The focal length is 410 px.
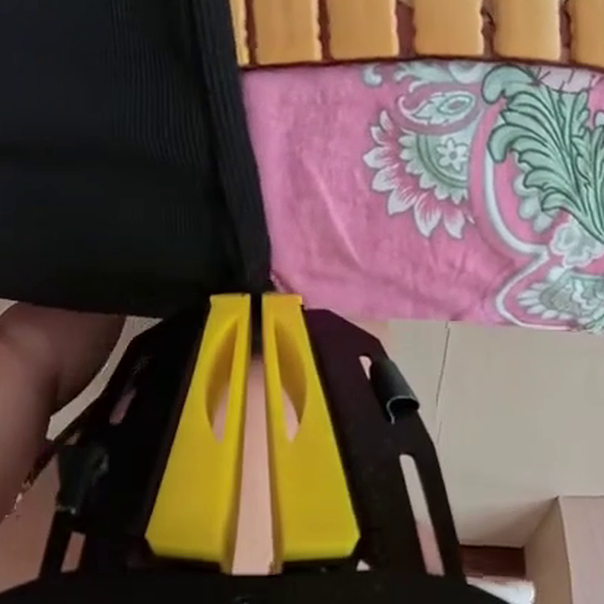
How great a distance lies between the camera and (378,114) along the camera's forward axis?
0.11 metres

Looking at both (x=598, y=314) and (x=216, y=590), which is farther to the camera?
(x=598, y=314)

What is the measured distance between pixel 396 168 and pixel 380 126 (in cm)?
1.4

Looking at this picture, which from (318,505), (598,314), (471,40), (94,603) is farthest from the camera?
(598,314)

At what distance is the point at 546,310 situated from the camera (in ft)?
0.47

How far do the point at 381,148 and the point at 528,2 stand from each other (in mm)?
61

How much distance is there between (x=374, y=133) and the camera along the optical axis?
115 mm

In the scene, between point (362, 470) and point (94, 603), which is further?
point (362, 470)

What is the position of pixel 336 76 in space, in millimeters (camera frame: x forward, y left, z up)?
(110, -11, 66)

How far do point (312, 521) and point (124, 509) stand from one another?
3.1cm

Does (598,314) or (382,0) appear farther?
(598,314)

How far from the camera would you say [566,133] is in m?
0.10

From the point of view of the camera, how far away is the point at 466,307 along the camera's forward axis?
151 millimetres

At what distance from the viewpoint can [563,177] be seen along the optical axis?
0.11 metres

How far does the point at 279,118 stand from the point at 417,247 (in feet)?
0.20

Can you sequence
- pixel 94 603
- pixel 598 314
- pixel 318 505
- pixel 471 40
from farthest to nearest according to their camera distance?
pixel 598 314 → pixel 471 40 → pixel 318 505 → pixel 94 603

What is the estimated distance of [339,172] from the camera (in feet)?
0.41

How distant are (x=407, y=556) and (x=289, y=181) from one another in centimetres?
10.8

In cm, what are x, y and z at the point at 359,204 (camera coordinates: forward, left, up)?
(12.8, -1.9, 3.1)

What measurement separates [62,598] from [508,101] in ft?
0.48

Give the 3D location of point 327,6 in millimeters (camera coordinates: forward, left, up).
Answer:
(98, -9, 83)

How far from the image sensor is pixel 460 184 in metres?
0.12

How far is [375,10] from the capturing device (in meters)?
0.10
